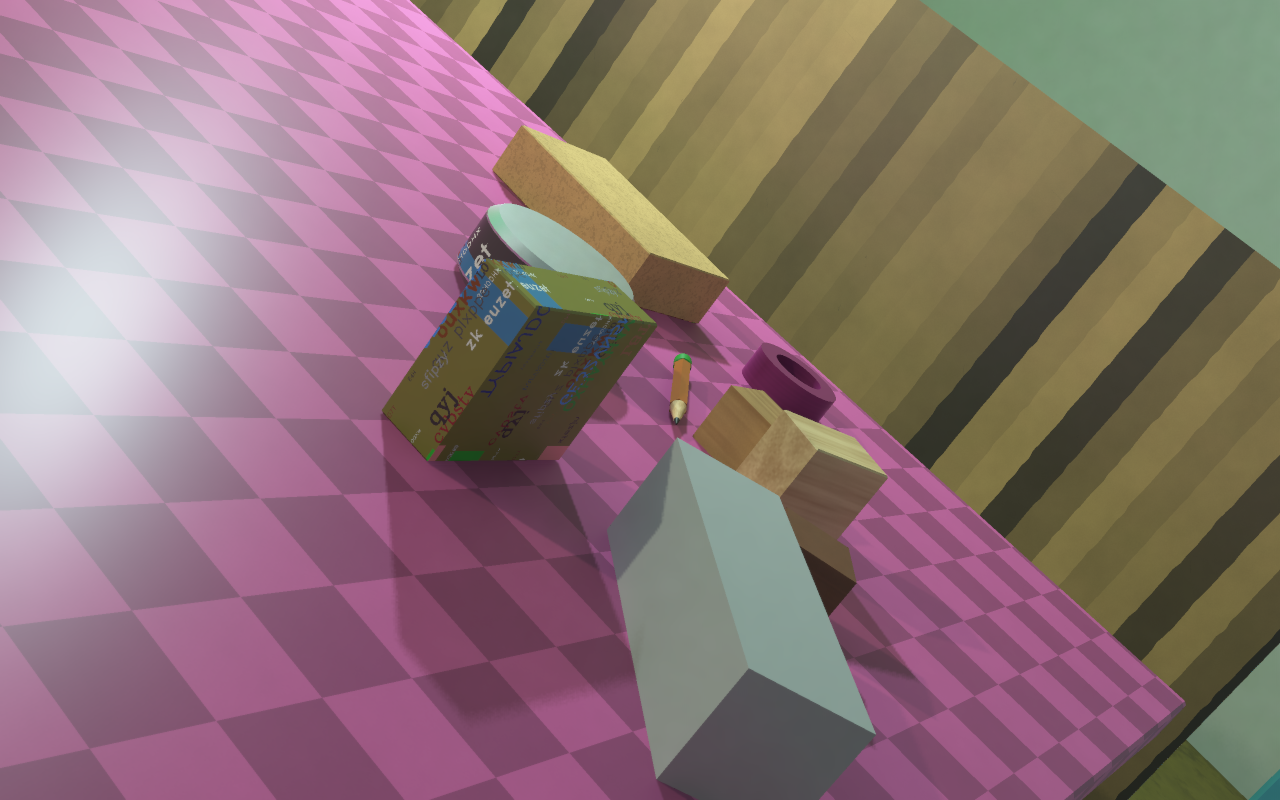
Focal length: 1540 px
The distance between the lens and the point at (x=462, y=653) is 453mm.
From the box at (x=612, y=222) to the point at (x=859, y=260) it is 462mm.
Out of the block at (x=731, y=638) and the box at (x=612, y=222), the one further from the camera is the box.
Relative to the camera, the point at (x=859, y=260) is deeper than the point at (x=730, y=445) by 548mm.
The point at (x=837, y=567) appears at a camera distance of 614mm.
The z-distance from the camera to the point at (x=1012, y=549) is 941mm.
